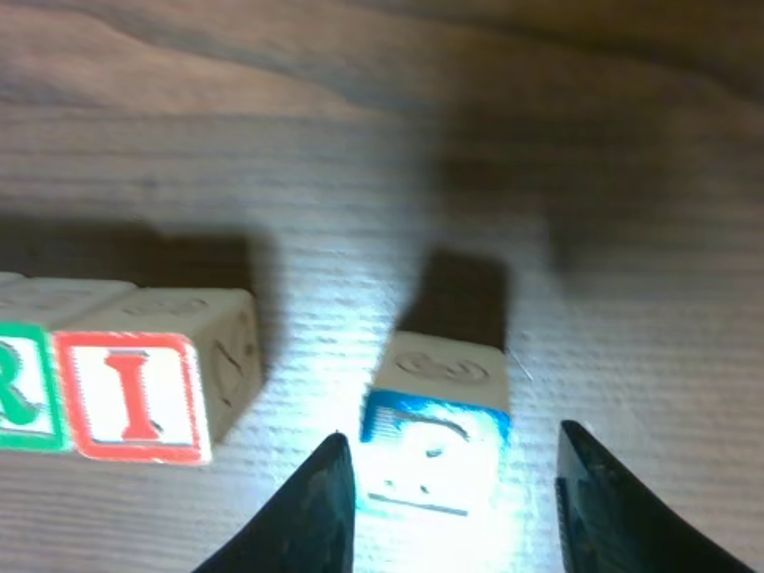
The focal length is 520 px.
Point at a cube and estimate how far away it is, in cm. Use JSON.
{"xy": [158, 355], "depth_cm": 10.2}
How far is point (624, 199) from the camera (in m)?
0.12
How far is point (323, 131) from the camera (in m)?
0.12
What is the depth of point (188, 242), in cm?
12.7
